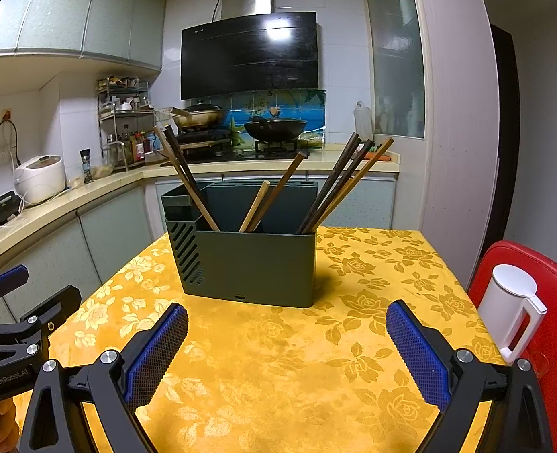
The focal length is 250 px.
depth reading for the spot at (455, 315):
277 millimeters
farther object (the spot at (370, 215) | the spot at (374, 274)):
the spot at (370, 215)
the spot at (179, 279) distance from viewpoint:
412 millimeters
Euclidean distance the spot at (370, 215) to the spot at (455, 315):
782 millimeters
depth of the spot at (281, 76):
1224 millimeters
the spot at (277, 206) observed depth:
328 millimeters
